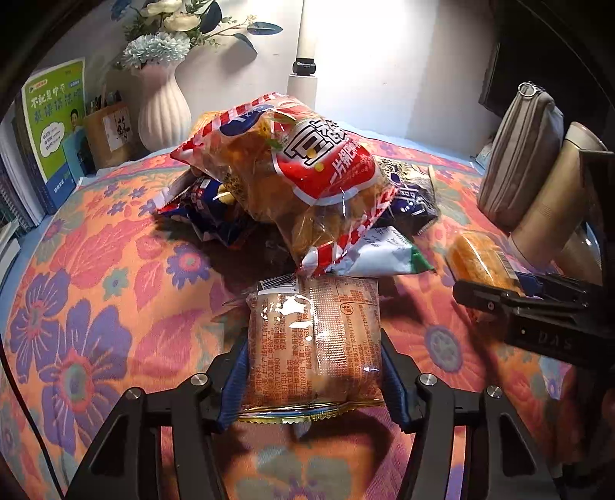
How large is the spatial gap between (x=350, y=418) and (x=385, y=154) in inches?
13.21

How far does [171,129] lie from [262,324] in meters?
0.357

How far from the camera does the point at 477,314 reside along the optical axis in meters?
0.144

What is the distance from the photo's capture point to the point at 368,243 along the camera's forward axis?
130 millimetres

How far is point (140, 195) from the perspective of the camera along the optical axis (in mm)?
212

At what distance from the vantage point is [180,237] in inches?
7.01

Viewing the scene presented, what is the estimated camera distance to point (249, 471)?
83 millimetres

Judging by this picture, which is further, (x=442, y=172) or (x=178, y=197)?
(x=442, y=172)

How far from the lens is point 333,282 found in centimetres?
11.8

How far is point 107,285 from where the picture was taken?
136 mm

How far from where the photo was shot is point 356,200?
0.110m

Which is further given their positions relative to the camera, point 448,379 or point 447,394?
point 448,379

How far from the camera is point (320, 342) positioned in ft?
0.321

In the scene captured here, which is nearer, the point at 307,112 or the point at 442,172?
the point at 307,112

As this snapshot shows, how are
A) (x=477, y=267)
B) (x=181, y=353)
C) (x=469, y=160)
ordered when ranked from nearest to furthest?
1. (x=181, y=353)
2. (x=477, y=267)
3. (x=469, y=160)

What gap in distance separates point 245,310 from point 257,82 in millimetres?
409

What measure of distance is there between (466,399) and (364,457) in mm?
63

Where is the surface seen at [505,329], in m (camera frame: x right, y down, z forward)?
(0.169, 0.049, 0.146)

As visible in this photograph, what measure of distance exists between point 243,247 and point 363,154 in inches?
4.43

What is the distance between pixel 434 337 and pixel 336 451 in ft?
0.320

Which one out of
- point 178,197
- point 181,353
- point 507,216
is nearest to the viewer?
point 181,353

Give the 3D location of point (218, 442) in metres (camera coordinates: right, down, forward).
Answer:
(-0.046, 0.086, 0.091)

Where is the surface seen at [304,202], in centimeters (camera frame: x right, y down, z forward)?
(-0.2, -3.2, 10.4)
